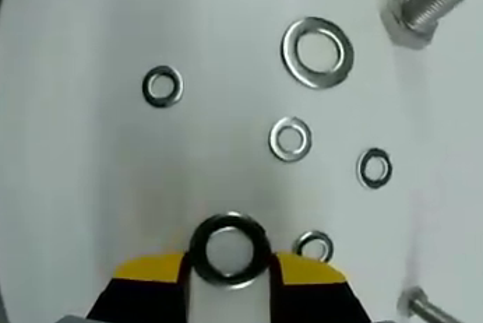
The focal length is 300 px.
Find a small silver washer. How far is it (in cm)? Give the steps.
Position in the image: (289, 123)
Edge pixels: (291, 116), (291, 161)
Span in pixels = 161 - 116 = 45 px
Physical span ≈ 2.0 cm
Depth = focal length × physical span / span in pixels = 300 × 2.0 / 45 = 13.3 cm
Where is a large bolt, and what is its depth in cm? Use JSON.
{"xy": [411, 18], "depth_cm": 11.6}
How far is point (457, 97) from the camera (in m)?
0.126
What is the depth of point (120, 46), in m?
0.137
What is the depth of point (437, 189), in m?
0.121
